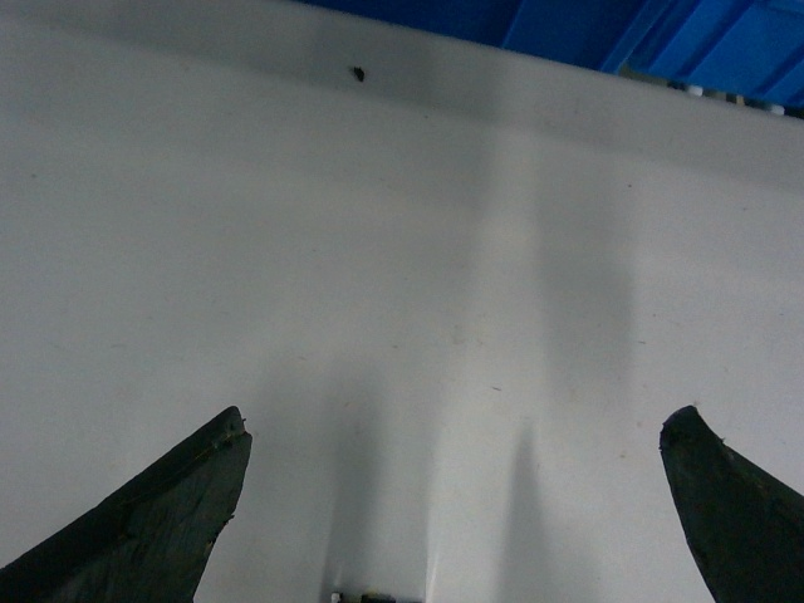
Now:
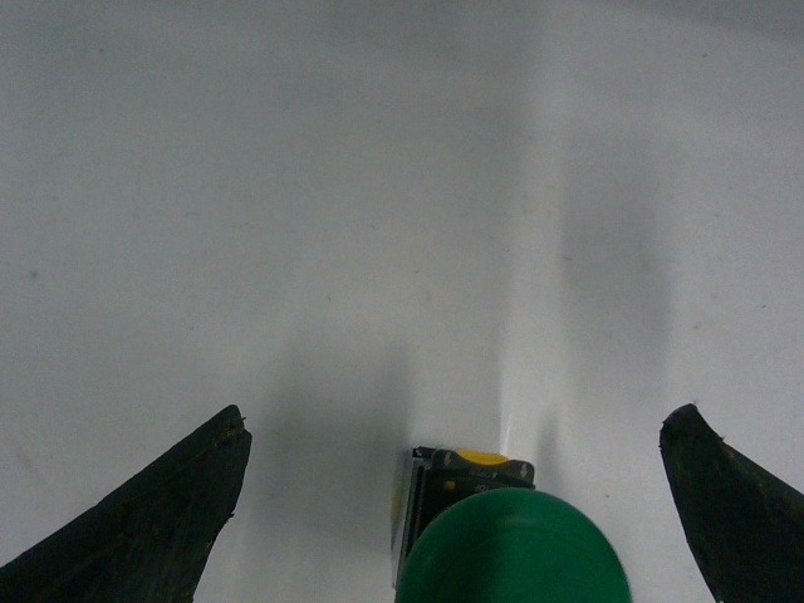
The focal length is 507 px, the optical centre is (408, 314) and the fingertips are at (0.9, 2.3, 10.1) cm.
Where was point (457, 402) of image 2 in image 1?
[383, 543]
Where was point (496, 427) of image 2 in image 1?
[422, 571]
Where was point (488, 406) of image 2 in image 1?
[413, 547]
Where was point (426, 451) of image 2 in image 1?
[345, 596]
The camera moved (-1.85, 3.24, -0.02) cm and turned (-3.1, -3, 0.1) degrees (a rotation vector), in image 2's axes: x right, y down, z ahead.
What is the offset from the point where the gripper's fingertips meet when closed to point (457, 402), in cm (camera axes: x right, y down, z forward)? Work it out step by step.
Match in image 1: (383, 543)
Lens distortion: small
With the camera's turn undone = (383, 543) rotated by (3.1, 3, -0.1) degrees = (410, 511)
Shift in y = 511 - 402 = 109 px
Pixels from centre = 511 - 314 = 197 px
Depth = (focal length × move down - pixels from centre × move ahead) / shift = (507 × 3.24 - 197 × (-0.02)) / 109 = (1642.68 - (-3.94)) / 109 = 1646.62 / 109 = 15.1 cm
Right of the camera = (x - centre x) × depth / focal length = (457 - 408) × 15.1 / 507 = 1.5 cm
Down from the camera = (y - centre y) × depth / focal length = (402 - 314) × 15.1 / 507 = 2.6 cm
Offset = (right, down, depth) - fingertips = (1.5, 2.6, 15.1) - (0.9, 2.3, 10.1) = (0.6, 0.3, 5.0) cm
Between the fingers? no
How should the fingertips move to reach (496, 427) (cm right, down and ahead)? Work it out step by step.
Match in image 1: (422, 571)
Lens distortion: small
With the camera's turn undone = (422, 571) rotated by (3.1, 3, -0.1) degrees = (448, 538)
Shift in y = 538 - 427 = 111 px
Pixels from centre = 538 - 314 = 224 px
Depth = (focal length × move down - pixels from centre × move ahead) / shift = (507 × 3.24 - 224 × (-0.02)) / 111 = (1642.68 - (-4.48)) / 111 = 1647.16 / 111 = 14.8 cm
Right of the camera = (x - centre x) × depth / focal length = (496 - 408) × 14.8 / 507 = 2.6 cm
Down from the camera = (y - centre y) × depth / focal length = (427 - 314) × 14.8 / 507 = 3.3 cm
Offset = (right, down, depth) - fingertips = (2.6, 3.3, 14.8) - (0.9, 2.3, 10.1) = (1.7, 1.0, 4.7) cm
Between the fingers? no
